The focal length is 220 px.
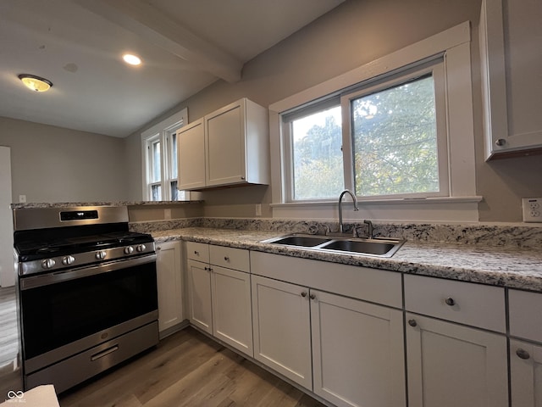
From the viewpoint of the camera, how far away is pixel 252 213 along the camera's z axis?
2.28 m

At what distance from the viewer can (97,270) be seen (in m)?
1.47

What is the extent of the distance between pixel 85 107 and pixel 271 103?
302 cm

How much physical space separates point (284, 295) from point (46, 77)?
3442 millimetres

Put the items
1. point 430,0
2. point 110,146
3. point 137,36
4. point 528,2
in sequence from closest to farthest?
1. point 528,2
2. point 430,0
3. point 137,36
4. point 110,146

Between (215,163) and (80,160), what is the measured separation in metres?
3.68

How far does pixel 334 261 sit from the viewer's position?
1.10m

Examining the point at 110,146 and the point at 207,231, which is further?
the point at 110,146

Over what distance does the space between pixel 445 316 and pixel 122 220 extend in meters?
2.38

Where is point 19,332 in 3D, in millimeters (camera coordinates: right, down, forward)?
(-1421, 731, 1271)

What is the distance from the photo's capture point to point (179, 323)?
6.58 ft

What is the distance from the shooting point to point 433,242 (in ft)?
4.15

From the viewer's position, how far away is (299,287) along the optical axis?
4.07ft

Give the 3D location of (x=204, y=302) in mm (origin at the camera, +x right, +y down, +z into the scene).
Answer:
(-543, 806, 1834)

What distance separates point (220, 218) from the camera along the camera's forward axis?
8.56 ft

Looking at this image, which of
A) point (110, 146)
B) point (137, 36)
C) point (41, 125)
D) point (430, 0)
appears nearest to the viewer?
point (430, 0)

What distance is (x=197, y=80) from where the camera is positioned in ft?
8.80

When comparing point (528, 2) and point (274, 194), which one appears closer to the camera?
point (528, 2)

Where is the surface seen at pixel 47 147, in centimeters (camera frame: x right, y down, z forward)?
(-383, -95, 385)

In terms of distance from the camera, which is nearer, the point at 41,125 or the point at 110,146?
the point at 41,125

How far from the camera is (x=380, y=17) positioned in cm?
150

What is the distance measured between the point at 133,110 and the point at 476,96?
405cm

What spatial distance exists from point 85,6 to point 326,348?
8.25ft
